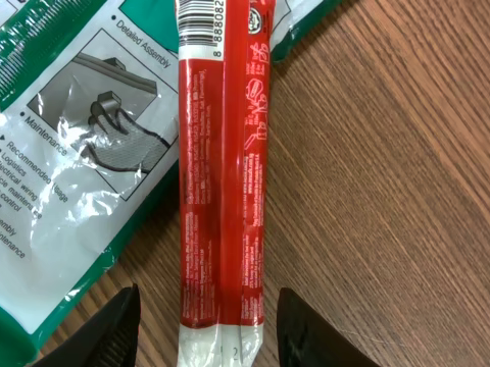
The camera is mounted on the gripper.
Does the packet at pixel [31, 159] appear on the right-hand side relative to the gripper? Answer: no
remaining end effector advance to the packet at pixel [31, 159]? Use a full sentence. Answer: The remaining forward travel before the fingers are even with the packet at pixel [31, 159] is 34 mm.
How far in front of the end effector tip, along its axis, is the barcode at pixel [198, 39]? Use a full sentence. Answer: The forward offset of the barcode at pixel [198, 39] from the gripper's fingertips along the approach axis is 32 mm.
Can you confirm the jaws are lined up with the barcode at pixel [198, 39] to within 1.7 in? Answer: no
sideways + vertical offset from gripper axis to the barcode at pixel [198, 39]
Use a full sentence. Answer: The sideways and vertical offset from the gripper's axis to the barcode at pixel [198, 39] is 3 mm to the left and 69 mm up.
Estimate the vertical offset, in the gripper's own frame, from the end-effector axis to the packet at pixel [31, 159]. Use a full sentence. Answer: In the end effector's frame, the vertical correction needed to align with the packet at pixel [31, 159] is 31 mm up.
